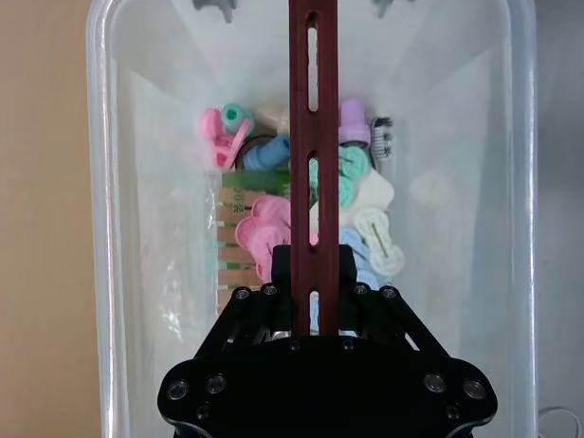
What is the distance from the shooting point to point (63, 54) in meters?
0.340

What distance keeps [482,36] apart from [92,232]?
375 millimetres

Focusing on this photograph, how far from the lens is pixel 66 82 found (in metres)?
0.346

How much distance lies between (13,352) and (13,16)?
13.74 inches

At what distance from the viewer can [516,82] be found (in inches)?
7.00

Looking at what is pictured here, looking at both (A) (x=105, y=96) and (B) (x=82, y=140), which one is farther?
(B) (x=82, y=140)

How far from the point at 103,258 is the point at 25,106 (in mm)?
262

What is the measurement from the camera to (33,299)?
398 millimetres

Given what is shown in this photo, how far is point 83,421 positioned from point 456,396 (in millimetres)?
472

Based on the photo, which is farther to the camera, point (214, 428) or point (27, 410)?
point (27, 410)

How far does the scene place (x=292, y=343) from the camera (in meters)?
0.123

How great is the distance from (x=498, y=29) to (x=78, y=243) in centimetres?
40.0

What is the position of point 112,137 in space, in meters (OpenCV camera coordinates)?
(-0.093, -0.042, 0.189)

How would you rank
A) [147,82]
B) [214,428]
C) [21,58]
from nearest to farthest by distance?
[214,428], [147,82], [21,58]

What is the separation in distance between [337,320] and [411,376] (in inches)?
1.76

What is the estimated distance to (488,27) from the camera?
0.183 metres

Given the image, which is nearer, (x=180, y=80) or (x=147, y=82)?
(x=147, y=82)

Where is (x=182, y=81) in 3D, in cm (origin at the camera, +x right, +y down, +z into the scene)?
(-8.0, -10.1, 27.0)

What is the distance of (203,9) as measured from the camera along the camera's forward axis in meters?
0.212

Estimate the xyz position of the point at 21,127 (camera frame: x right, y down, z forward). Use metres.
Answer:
(-0.265, -0.089, 0.356)

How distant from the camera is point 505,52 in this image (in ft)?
0.585

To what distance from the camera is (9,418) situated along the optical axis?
1.399 ft

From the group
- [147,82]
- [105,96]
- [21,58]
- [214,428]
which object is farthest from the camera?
[21,58]
